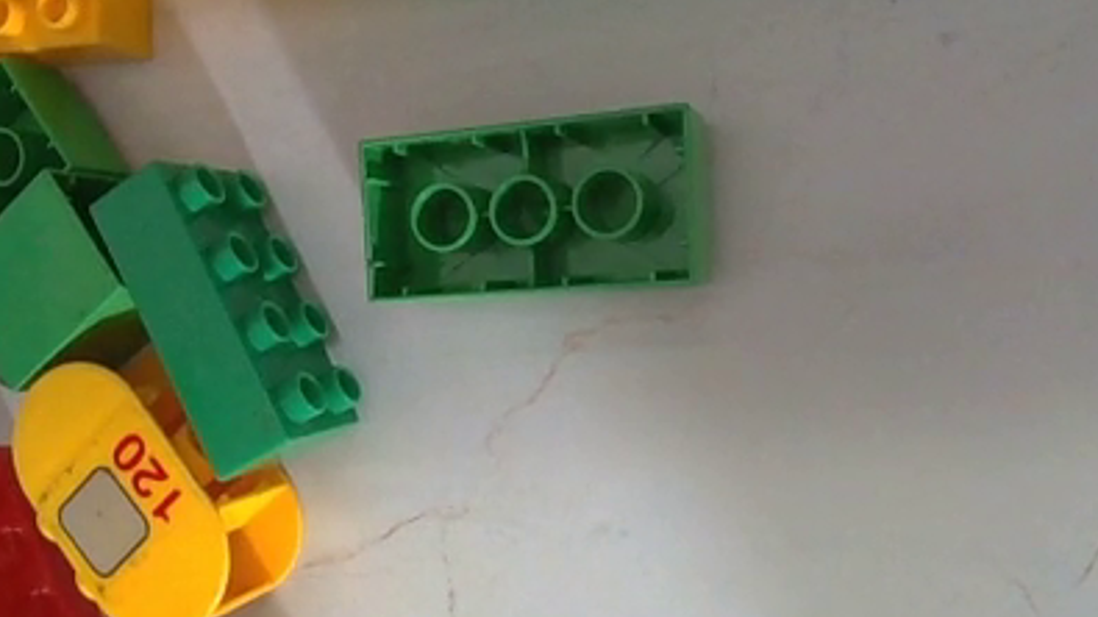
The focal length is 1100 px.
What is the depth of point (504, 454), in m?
0.231
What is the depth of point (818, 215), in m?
0.203
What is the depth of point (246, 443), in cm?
21.6
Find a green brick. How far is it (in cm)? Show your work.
Pixel: (596, 198)
Opposite edges: (364, 212), (706, 193)
Apparent size = √((706 - 364)² + (212 - 193)²) = 343 px
Actual size ≈ 6.5 cm
Depth = focal length × actual size / apparent size = 1100 × 6.5 / 343 = 20.8 cm
